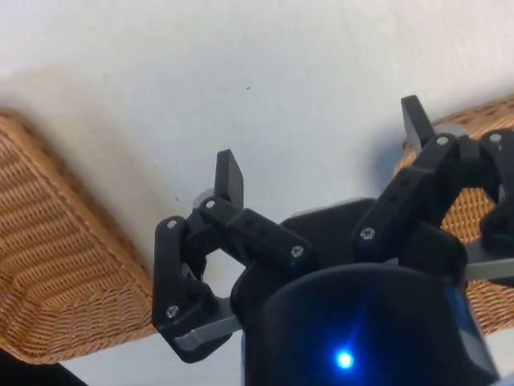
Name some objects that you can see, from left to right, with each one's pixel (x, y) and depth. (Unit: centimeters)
- brown wicker basket: [72, 285], 56.4 cm
- brown wicker basket: [493, 305], 58.3 cm

